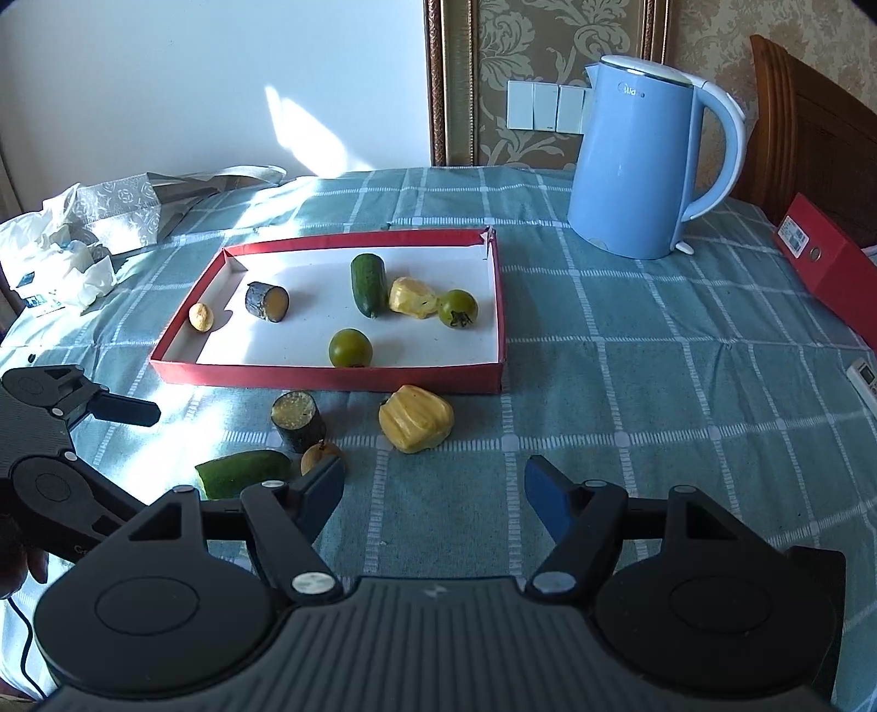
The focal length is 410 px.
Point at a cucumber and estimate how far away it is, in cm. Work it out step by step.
Position in the image: (368, 281)
Opposite edges: (352, 288), (386, 282)
Size in pixels = sqrt((386 - 352)^2 + (288 - 282)^2) = 35 px
Physical size ≈ 3.3 cm
Distance = focal length * physical size / size in pixels = 410 * 3.3 / 35 = 38.7 cm
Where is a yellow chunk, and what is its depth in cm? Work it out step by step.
Position in the image: (413, 299)
Opposite edges: (409, 316), (419, 280)
Size in pixels = sqrt((419 - 409)^2 + (316 - 280)^2) = 37 px
Physical size ≈ 3.4 cm
Distance = focal length * physical size / size in pixels = 410 * 3.4 / 37 = 37.7 cm
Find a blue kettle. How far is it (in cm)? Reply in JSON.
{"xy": [638, 164], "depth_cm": 36.9}
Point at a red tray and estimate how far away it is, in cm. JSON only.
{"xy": [329, 377], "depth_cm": 30.5}
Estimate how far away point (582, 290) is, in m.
0.400
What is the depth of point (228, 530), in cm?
8.0
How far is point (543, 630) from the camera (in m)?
0.046
